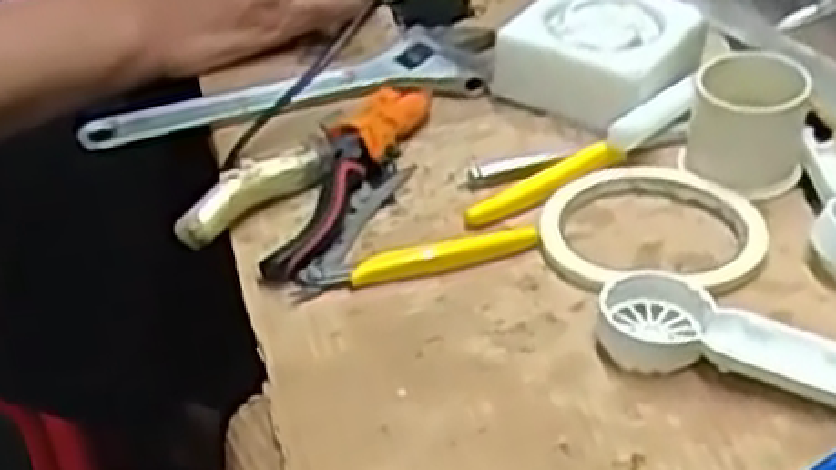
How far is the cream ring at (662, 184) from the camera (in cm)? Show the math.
Opposite edges: (538, 228), (769, 233)
True size parallel to the image plane ≈ 10.8 cm
Size in the image = √((769 − 538)² + (233 − 228)²) = 231 px
Focal length ≈ 1290 px
Depth = focal length × true size ÷ size in the image = 1290 × 10.8 ÷ 231 = 60.3 cm
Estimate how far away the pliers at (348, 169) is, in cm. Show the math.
Opposite edges: (408, 88), (261, 281)
True size parallel to the image plane ≈ 12.3 cm
Size in the image = √((408 − 261)² + (281 − 88)²) = 243 px
Depth = focal length × true size ÷ size in the image = 1290 × 12.3 ÷ 243 = 65.3 cm
